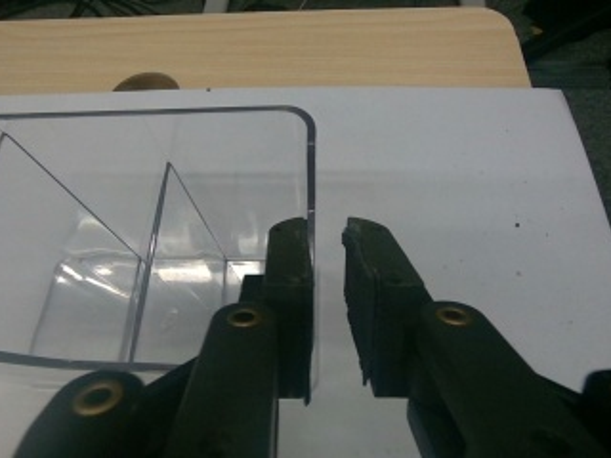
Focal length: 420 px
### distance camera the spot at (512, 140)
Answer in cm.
21.6

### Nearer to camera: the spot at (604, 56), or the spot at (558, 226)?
spot at (558, 226)

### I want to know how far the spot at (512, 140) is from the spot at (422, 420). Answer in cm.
18.5

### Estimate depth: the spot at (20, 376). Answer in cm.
17.3

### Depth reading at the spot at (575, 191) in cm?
20.1

